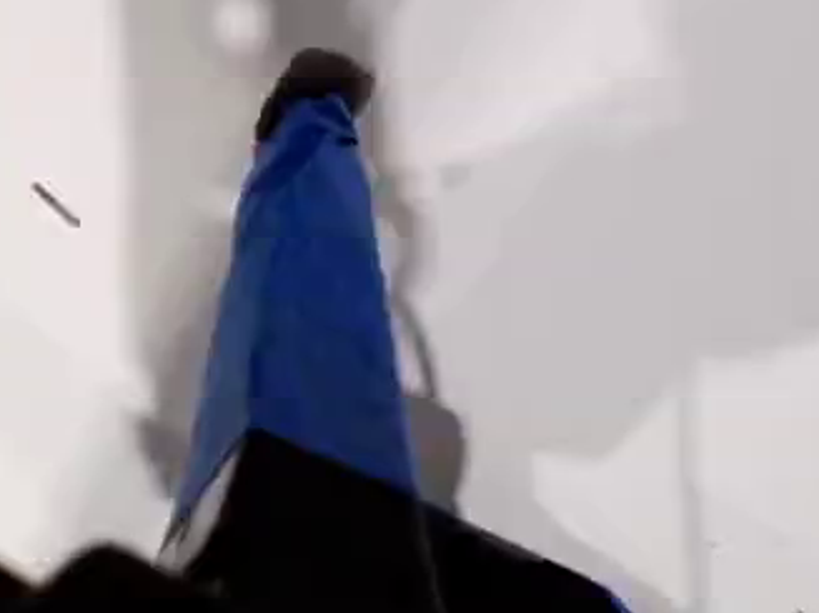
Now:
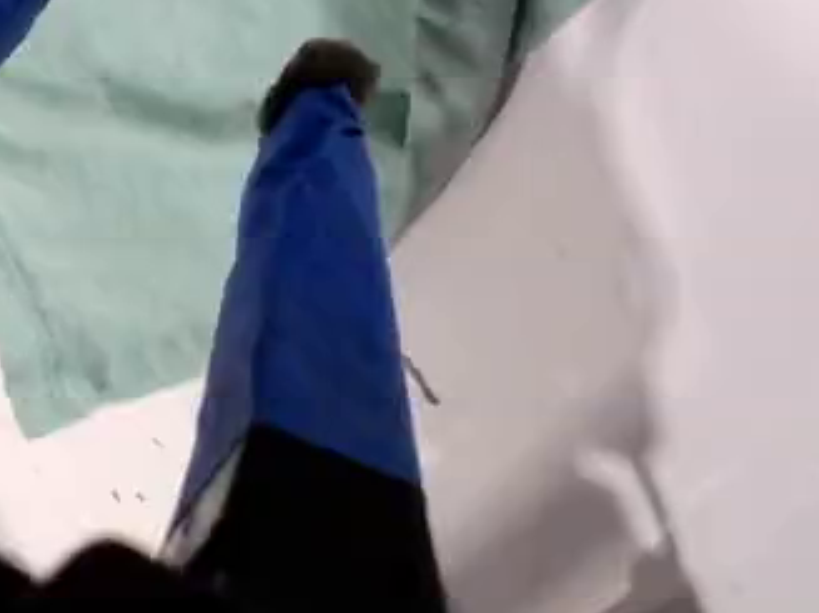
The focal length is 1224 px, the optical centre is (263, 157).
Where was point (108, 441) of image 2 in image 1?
out of view
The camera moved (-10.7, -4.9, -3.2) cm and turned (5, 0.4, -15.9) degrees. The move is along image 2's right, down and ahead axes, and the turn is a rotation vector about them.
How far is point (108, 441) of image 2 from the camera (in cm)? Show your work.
In image 1: out of view, so can't triangulate
Depth ≈ 38.5 cm
